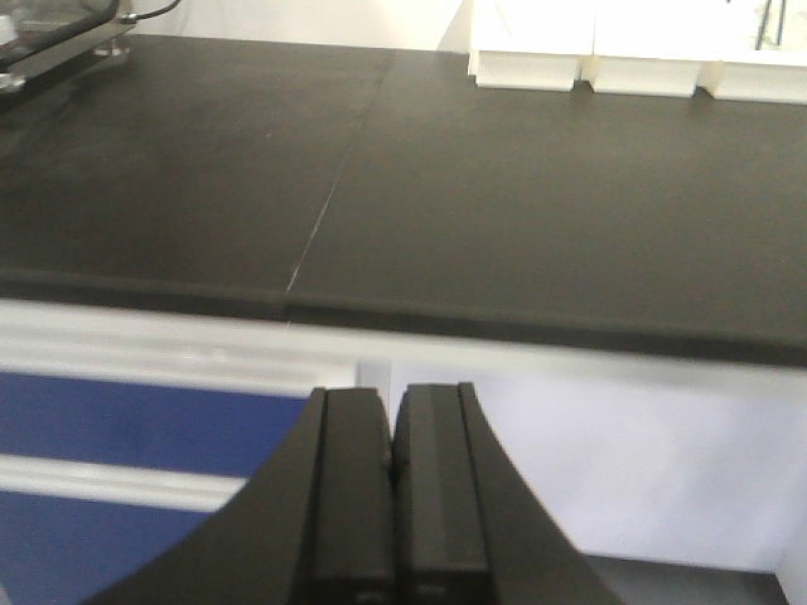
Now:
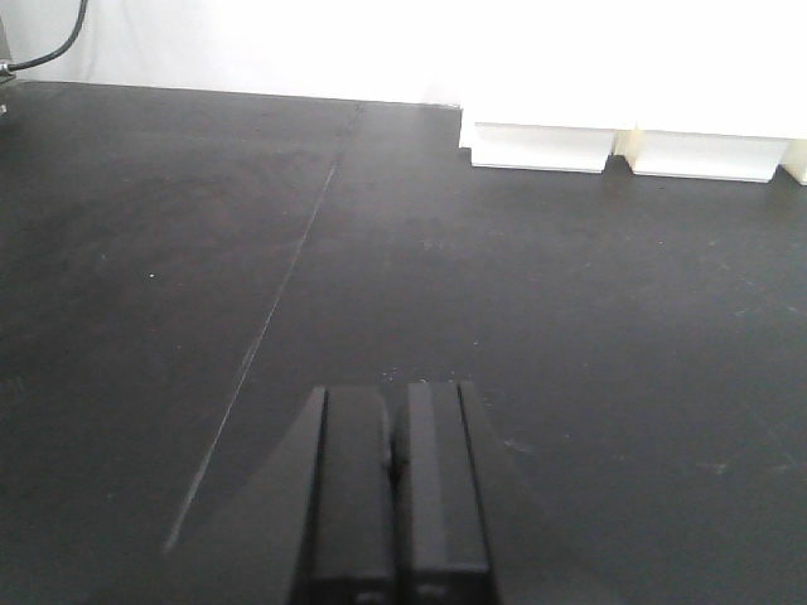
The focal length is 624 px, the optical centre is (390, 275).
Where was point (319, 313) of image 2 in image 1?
[379, 151]
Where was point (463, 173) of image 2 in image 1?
[471, 92]
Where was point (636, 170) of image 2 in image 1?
[595, 89]
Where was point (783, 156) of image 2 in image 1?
[699, 76]
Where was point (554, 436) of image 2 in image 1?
[520, 198]
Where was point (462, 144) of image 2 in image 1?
[469, 73]
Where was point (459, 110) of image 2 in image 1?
[467, 54]
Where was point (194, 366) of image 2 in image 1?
[309, 169]
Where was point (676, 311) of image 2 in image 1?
[605, 155]
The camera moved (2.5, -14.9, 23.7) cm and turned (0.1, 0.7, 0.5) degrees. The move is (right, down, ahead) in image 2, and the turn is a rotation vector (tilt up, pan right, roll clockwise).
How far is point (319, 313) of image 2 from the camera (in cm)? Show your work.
In image 1: (379, 151)
Lens distortion: small
Without the rotation = (379, 151) rotated by (-0.1, -0.7, -0.5) degrees = (370, 152)
Shift in y = 152 - 313 = -161 px
Pixels from centre = 152 - 275 = -123 px
Depth = (focal length × move down - pixels from centre × move ahead) / shift = (624 × (-14.9) - (-123) × 23.7) / (-161) = (-9297.6 - (-2915.1)) / (-161) = -6382.5 / (-161) = 39.6 cm
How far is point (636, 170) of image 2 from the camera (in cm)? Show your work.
In image 1: (595, 89)
Lens distortion: small
Without the rotation = (595, 89) rotated by (-0.1, -0.7, -0.5) degrees = (585, 89)
Shift in y = 89 - 170 = -81 px
Pixels from centre = 89 - 275 = -186 px
Depth = (focal length × move down - pixels from centre × move ahead) / shift = (624 × (-14.9) - (-186) × 23.7) / (-81) = (-9297.6 - (-4408.2)) / (-81) = -4889.4 / (-81) = 60.4 cm
